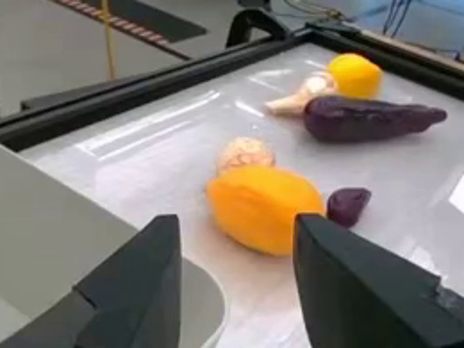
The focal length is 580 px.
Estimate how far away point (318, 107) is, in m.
0.51
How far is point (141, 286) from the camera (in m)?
0.07
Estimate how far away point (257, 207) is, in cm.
34.8
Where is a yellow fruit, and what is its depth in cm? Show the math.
Position in the image: (257, 195)
Opposite edges: (234, 237), (286, 172)
Size in the image = √((286 − 234)² + (237 − 172)²) = 83 px
Real size ≈ 5.2 cm
Depth = focal length × real size ÷ size in the image = 580 × 5.2 ÷ 83 = 36.3 cm
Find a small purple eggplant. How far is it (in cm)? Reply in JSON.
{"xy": [348, 198], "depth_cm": 40.6}
